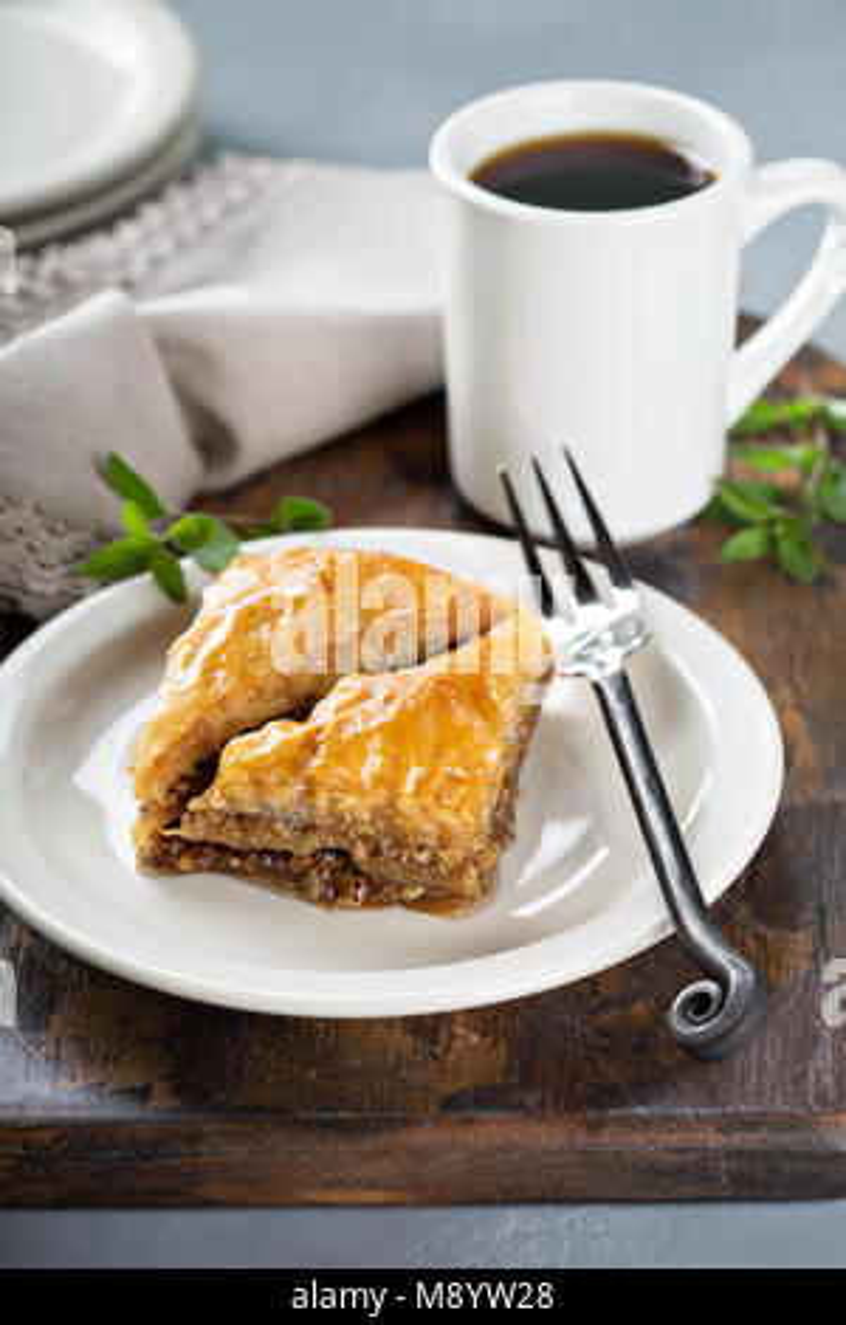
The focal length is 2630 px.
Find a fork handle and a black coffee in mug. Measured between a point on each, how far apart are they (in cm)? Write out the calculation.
Fork handle: at (723, 965), depth ≈ 56.2 cm
Black coffee in mug: at (590, 173), depth ≈ 71.4 cm
Difference across the image ≈ 19.9 cm
Depth difference = 71.4 - 56.2 = 15.2 cm
Distance = √(difference across the image² + depth difference²) = √(19.9² + 15.2²) = 25.0 cm
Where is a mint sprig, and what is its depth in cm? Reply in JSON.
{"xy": [181, 534], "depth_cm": 68.7}
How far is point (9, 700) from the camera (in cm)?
64.5
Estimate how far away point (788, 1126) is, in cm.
57.4
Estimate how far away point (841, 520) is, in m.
0.74
